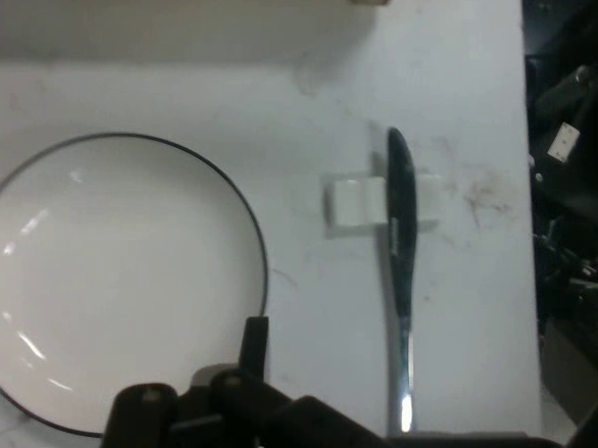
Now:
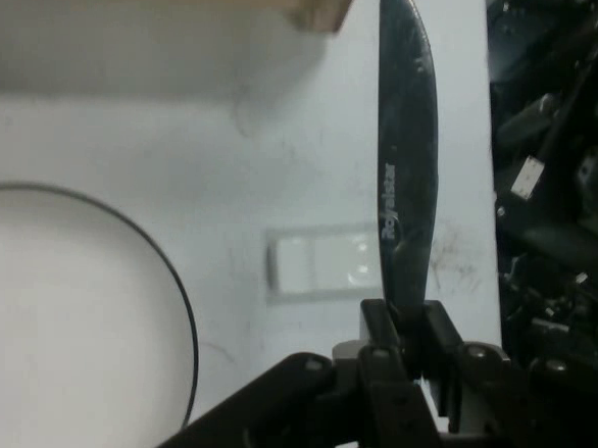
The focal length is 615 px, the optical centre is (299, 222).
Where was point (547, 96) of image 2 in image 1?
[582, 67]
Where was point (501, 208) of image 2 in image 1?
[538, 174]
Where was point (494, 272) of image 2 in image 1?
[528, 211]
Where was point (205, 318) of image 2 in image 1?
[274, 249]
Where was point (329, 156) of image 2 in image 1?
[378, 111]
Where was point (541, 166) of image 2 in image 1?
[576, 132]
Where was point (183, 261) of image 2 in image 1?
[254, 201]
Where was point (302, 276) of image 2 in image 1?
[357, 211]
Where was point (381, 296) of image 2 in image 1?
[425, 230]
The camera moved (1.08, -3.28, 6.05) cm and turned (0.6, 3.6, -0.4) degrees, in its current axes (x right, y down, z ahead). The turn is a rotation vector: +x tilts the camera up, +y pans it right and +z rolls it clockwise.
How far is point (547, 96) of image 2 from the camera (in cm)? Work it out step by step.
Match in image 1: (582, 67)
Lens distortion: small
With the camera's turn undone = (582, 67) rotated by (-0.6, -3.6, 0.4) degrees = (537, 80)
Disparity in y = 80 - 96 = -16 px
Pixels from centre = 80 - 222 = -142 px
Depth = (focal length × move down - pixels from centre × move ahead) / disparity = (615 × (-3.28) - (-142) × 6.05) / (-16) = (-2017.2 - (-859.1)) / (-16) = -1158.1 / (-16) = 72.4 cm
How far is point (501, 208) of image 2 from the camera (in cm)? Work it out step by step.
Match in image 1: (538, 174)
Lens distortion: small
With the camera's turn undone = (538, 174) rotated by (-0.6, -3.6, 0.4) degrees = (495, 183)
Disparity in y = 183 - 208 = -25 px
Pixels from centre = 183 - 222 = -39 px
Depth = (focal length × move down - pixels from centre × move ahead) / disparity = (615 × (-3.28) - (-39) × 6.05) / (-25) = (-2017.2 - (-235.95)) / (-25) = -1781.25 / (-25) = 71.2 cm
